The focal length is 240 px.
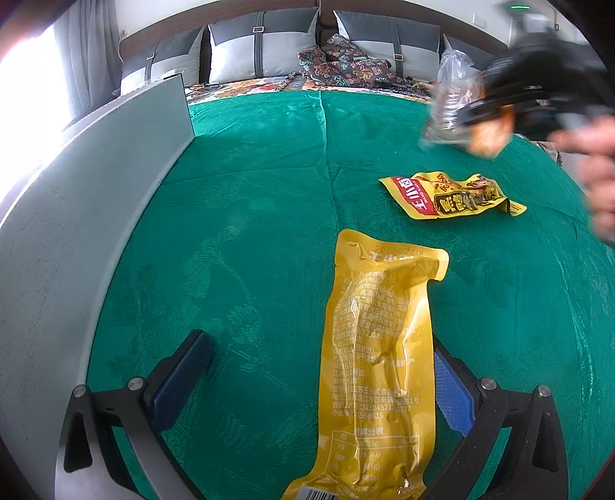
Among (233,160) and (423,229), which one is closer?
(423,229)

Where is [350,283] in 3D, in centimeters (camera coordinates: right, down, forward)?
(2.0, 0.9, 11.5)

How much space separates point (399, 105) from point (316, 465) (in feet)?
1.641

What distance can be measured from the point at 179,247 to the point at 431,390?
168 millimetres

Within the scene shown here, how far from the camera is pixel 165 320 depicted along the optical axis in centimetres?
11.4

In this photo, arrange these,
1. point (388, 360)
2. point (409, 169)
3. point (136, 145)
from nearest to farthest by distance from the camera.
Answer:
point (388, 360), point (136, 145), point (409, 169)

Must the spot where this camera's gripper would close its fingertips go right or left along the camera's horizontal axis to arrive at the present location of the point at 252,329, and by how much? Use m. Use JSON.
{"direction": "left", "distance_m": 0.028}

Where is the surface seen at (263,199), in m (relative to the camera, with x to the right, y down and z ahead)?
(-0.035, -0.050, 0.172)

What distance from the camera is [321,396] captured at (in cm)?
9.3

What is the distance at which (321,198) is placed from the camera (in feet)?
0.565

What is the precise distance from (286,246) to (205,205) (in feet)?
0.269

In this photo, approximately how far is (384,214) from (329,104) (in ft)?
0.921

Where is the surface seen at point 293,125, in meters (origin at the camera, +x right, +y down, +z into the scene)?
(-0.020, -0.176, 0.262)

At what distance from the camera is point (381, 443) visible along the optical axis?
0.077 m

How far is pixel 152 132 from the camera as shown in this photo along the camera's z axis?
0.166 metres

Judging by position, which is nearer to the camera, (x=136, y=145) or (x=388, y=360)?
(x=388, y=360)

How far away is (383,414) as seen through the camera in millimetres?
82

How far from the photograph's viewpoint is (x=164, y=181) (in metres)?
0.197

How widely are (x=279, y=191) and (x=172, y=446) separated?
0.183 meters

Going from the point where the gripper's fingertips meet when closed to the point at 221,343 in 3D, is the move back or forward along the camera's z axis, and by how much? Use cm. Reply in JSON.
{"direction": "back", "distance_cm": 2.2}

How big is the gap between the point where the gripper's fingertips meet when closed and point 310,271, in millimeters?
31

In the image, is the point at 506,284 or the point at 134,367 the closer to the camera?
the point at 134,367

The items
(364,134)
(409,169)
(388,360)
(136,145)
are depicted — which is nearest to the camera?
(388,360)

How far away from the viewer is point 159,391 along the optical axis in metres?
0.061

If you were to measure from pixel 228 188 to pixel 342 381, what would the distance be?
16.7 centimetres

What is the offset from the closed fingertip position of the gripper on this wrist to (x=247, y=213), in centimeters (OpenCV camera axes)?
(-4.5, -7.2, 3.3)

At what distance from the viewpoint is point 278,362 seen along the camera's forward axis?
0.104 m
